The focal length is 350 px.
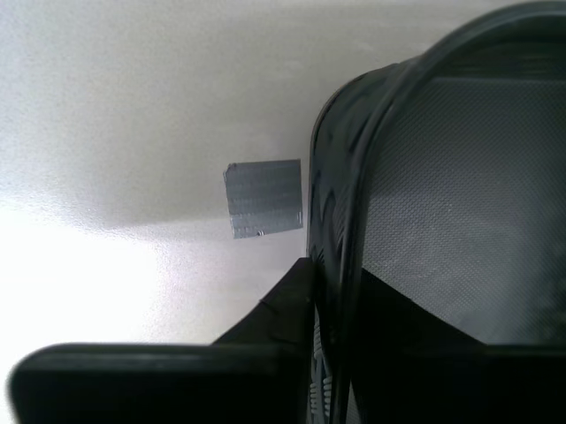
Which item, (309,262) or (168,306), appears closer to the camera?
(309,262)

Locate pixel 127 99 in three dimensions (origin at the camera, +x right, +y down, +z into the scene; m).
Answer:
(-0.046, -0.033, 0.098)

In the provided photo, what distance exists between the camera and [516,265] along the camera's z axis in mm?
137

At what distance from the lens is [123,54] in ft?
0.309

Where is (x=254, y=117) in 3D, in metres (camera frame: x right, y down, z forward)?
(-0.011, -0.030, 0.105)

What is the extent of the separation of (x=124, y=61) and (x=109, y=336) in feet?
0.307

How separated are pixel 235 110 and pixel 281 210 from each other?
0.116 ft

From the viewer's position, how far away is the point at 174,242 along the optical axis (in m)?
0.116

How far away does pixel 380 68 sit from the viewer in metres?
0.106

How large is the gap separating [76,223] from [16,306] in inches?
1.49

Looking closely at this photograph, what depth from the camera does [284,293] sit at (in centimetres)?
7.7

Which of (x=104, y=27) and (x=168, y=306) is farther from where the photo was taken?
(x=168, y=306)

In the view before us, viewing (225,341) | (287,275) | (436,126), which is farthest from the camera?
(436,126)

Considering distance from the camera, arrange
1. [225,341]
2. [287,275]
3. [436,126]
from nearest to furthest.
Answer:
[225,341] < [287,275] < [436,126]

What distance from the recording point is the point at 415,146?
0.114 m

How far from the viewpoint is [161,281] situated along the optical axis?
120 mm

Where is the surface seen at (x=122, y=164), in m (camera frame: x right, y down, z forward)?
(-0.050, -0.015, 0.104)

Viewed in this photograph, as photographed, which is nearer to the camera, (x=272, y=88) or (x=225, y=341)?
(x=225, y=341)

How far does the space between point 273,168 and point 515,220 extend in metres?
0.093

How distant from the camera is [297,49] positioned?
0.101 meters

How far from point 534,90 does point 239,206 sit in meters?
0.104

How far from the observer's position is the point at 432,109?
110 mm
